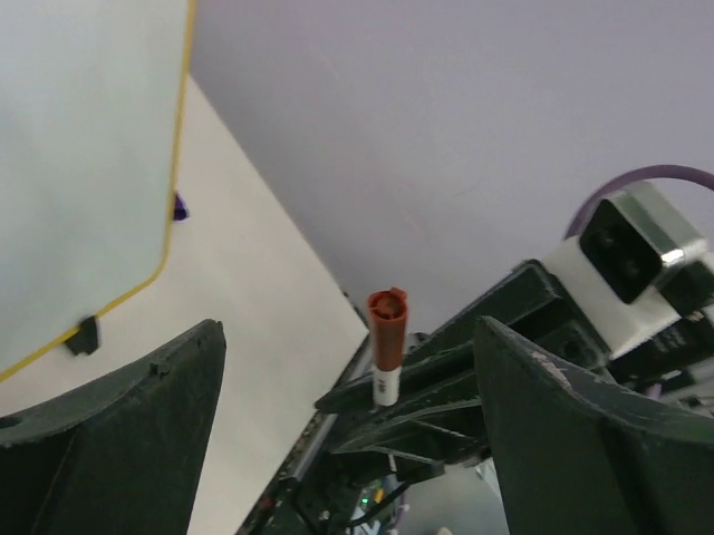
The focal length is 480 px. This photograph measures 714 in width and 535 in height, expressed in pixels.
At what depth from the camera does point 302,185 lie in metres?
0.785

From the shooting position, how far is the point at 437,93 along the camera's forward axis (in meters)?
0.678

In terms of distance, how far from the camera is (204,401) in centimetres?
12.4

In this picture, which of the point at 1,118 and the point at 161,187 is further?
the point at 161,187

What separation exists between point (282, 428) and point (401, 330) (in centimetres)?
40.3

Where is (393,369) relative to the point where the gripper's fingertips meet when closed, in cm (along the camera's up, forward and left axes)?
(-1.7, 2.3, -1.6)

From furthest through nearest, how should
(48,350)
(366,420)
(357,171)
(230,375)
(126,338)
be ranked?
(357,171) > (230,375) > (126,338) > (48,350) > (366,420)

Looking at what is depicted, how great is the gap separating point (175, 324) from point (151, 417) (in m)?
0.394

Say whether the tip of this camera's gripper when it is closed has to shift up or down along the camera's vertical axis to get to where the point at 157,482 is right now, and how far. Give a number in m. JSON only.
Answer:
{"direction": "down", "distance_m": 0.024}

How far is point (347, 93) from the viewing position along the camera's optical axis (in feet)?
2.344

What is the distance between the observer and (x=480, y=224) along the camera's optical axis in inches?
28.41

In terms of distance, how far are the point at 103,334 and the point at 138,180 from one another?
0.136m

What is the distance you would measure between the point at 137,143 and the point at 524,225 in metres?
0.540

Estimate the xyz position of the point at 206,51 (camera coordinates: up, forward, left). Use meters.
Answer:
(0.341, 0.757, 0.238)

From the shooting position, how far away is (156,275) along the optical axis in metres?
0.433

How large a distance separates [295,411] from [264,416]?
0.157ft

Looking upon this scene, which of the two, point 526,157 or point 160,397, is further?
point 526,157

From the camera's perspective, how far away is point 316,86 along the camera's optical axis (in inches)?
28.53

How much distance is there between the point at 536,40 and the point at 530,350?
2.055ft

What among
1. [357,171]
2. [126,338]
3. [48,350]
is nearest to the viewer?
[48,350]

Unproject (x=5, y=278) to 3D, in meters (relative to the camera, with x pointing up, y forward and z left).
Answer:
(-0.006, 0.272, 0.202)

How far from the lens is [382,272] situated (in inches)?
31.29

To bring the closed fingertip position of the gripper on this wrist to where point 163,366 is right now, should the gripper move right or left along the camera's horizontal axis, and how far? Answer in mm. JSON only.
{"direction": "left", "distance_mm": 38}

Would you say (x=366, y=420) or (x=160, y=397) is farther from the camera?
(x=366, y=420)

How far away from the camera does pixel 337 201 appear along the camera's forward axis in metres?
0.776

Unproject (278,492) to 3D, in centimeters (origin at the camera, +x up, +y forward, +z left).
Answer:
(-21.6, 46.0, 7.6)

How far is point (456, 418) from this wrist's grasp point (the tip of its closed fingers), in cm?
10.2
